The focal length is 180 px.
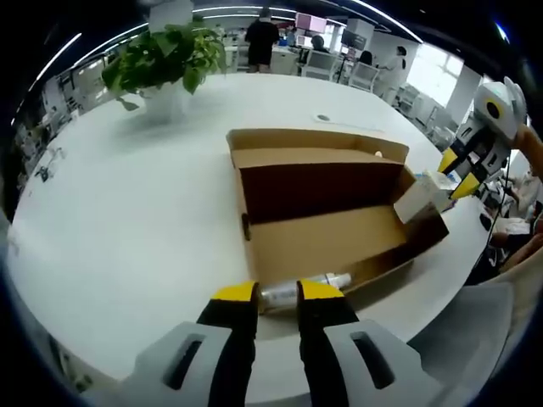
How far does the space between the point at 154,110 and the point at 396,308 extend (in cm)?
70.3

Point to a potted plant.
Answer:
[165, 55]

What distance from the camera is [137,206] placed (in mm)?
243

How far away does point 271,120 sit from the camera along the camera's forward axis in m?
0.45

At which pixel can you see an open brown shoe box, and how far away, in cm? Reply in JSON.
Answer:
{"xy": [331, 242], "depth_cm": 25.0}

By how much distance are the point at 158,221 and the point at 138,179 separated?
128 mm

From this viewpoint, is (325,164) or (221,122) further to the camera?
(221,122)

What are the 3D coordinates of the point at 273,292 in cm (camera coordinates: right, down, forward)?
(-0.5, 9.6, 17.4)

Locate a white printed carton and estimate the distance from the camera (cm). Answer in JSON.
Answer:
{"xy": [422, 193], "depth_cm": 13.7}

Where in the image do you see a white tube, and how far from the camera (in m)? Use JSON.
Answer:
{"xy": [283, 294], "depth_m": 0.174}

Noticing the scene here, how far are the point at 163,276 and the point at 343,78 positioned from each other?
148.07 inches

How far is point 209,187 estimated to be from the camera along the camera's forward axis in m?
0.29

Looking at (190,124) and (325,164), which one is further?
(190,124)

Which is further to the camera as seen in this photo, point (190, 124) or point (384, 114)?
point (384, 114)

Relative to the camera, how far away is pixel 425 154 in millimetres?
526

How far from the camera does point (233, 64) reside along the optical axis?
229.5cm

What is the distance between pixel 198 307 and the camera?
0.571ft

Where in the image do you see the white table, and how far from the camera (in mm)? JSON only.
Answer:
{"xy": [127, 220], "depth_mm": 222}

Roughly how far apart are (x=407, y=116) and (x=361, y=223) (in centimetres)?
498.8

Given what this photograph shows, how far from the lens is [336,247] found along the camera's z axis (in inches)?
9.68

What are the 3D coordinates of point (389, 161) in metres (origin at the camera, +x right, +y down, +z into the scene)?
(0.192, -0.070, 0.262)

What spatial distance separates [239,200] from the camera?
172 mm
